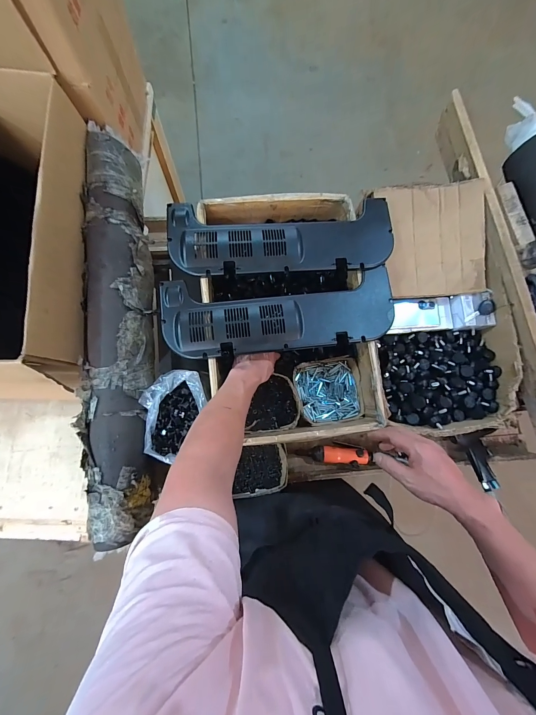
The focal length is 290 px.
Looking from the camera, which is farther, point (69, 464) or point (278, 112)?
point (278, 112)

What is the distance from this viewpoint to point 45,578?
1.283 meters

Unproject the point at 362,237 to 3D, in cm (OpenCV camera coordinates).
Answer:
(20.6, -26.1, 63.5)

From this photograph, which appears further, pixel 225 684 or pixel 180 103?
pixel 180 103

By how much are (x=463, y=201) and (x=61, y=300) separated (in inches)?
35.92

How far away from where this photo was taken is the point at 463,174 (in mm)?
736

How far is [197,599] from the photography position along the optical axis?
9.05 inches

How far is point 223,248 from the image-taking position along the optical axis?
23.49 inches

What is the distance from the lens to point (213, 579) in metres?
0.247

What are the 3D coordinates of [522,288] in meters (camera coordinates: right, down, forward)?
(0.575, -0.157, 0.660)

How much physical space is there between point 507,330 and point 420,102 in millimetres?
1982

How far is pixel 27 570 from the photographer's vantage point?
1.266 m

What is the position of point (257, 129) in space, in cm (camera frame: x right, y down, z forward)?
(-6.6, -142.7, 183.0)

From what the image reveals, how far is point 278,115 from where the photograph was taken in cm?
181.4

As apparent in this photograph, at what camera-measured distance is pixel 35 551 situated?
4.190ft

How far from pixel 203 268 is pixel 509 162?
35.05 inches

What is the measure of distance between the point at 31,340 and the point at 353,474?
746mm

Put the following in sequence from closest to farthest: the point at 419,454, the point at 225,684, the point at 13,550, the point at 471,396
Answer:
the point at 225,684, the point at 419,454, the point at 471,396, the point at 13,550

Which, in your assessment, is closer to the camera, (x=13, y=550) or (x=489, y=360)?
(x=489, y=360)

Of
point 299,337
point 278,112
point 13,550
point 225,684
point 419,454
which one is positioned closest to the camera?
point 225,684

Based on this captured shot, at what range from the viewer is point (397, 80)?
183.8 centimetres

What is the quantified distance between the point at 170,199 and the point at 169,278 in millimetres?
590

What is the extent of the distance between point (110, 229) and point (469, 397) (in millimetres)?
871
